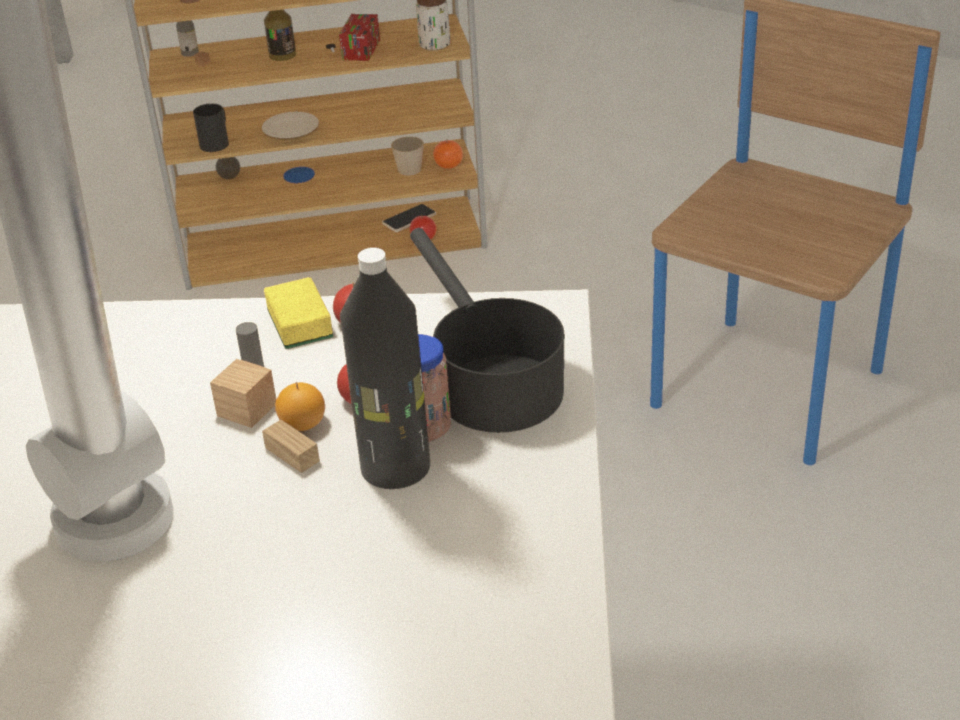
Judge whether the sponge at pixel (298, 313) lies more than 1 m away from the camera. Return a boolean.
true
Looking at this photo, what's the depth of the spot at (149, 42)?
The camera's distance to the spot at (149, 42) comes out to 3.58 m.
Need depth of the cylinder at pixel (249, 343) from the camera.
The cylinder at pixel (249, 343) has a depth from the camera of 1.88 m.
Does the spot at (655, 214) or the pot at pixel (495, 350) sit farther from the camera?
Seen from the camera, of the spot at (655, 214) and the pot at pixel (495, 350) the further one is the spot at (655, 214).
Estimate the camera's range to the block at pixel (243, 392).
The block at pixel (243, 392) appears at a camera distance of 1.78 m.
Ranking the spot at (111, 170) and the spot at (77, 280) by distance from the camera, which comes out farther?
Checking the spot at (111, 170) against the spot at (77, 280), the farther from the camera turns out to be the spot at (111, 170).
